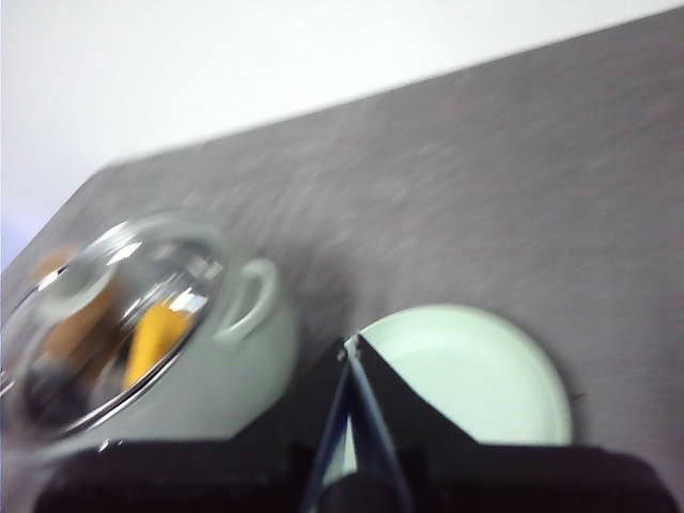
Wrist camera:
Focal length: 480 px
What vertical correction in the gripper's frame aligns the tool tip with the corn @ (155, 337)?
For the arm to point straight at the corn @ (155, 337), its up/down shift in the end effector's frame is 6.3 inches down.
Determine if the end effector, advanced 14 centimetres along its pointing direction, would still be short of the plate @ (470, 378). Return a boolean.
True
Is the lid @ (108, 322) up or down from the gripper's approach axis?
To aim directly at the lid @ (108, 322), the end effector must shift, in its own frame, down.
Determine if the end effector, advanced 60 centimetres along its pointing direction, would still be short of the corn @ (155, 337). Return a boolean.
False
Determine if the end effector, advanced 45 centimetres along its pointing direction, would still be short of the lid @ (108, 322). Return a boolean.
False
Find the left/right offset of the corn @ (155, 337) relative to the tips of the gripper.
7.0 inches to the left to line up with the corn @ (155, 337).
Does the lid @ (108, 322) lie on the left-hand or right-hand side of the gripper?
Left!
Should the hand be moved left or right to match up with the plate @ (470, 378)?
Easy: right.
